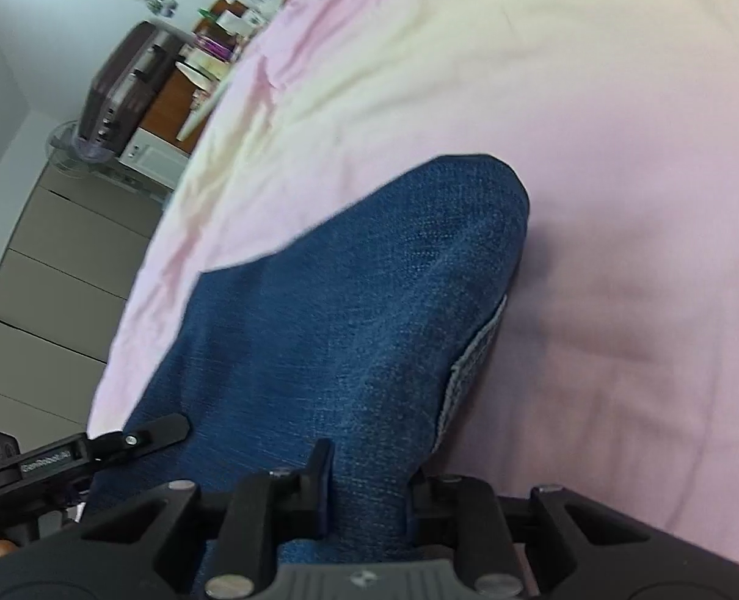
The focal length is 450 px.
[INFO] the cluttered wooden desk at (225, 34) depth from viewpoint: 1.26 meters
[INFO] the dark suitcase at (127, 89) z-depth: 1.30 meters
